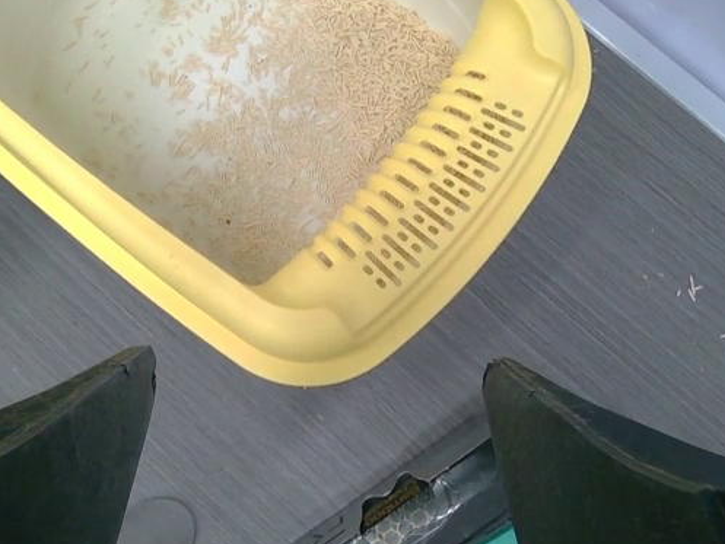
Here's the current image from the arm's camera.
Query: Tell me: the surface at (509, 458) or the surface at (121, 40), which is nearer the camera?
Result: surface at (509, 458)
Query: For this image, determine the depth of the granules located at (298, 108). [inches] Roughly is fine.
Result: 16
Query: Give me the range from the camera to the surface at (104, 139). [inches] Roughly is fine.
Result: 16
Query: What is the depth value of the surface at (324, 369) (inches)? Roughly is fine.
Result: 12
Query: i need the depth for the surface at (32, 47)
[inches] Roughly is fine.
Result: 16
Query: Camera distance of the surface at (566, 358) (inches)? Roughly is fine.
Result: 15
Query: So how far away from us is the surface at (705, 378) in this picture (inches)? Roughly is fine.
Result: 15
